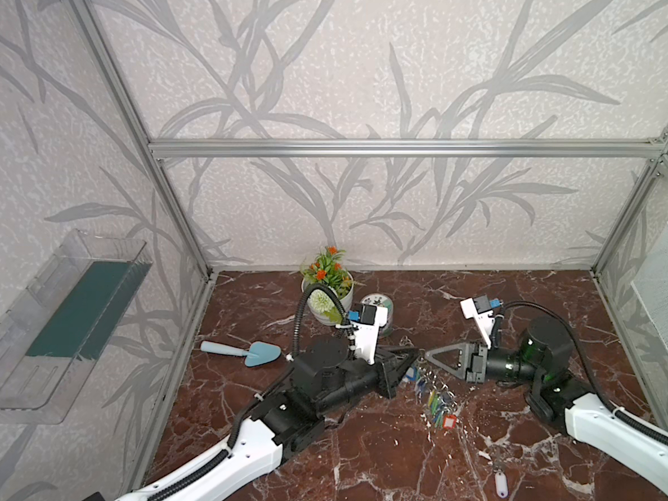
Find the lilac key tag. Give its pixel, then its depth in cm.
(501, 483), 84.9 cm
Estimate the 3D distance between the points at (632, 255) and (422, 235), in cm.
58.1
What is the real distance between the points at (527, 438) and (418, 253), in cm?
60.2
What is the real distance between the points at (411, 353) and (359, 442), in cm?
31.4
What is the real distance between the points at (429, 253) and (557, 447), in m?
0.628
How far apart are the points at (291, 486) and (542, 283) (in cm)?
86.5
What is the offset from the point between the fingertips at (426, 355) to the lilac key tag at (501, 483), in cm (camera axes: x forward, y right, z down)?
12.5, 16.7, 27.8
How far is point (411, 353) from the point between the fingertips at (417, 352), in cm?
1.8
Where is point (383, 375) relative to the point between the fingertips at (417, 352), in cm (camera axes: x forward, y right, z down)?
-8.6, -5.9, 2.5
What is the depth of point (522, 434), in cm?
91.4
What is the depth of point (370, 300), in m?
1.052
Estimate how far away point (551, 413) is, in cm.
62.4
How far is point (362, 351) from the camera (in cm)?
65.5
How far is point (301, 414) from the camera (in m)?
0.569
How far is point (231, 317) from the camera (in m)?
1.128
